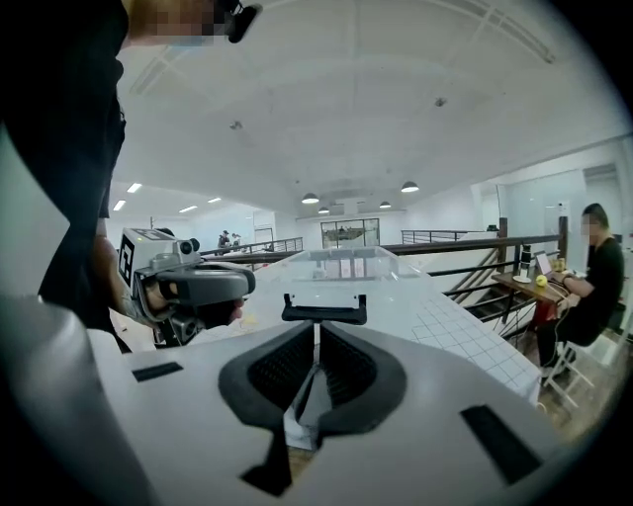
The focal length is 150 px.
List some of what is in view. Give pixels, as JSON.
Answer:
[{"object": "basket", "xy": [341, 266]}]

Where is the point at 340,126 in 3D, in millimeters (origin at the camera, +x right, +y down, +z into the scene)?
(534, -2767, 2822)

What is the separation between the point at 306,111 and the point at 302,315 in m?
3.445

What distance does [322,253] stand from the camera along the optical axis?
88.0 centimetres

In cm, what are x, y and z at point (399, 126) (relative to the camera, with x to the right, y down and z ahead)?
(194.3, -289.9, 266.7)

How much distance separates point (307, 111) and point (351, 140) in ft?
4.951

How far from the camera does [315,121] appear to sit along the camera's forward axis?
8.484 feet

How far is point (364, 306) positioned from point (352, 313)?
2.6 centimetres

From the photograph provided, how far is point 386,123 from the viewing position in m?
2.629

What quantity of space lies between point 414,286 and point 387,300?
66 millimetres

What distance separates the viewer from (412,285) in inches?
10.53

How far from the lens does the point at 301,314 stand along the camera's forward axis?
0.273 metres

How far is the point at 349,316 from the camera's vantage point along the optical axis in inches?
9.88

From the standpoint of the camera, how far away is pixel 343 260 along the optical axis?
0.849 metres

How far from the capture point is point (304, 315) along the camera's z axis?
10.65 inches
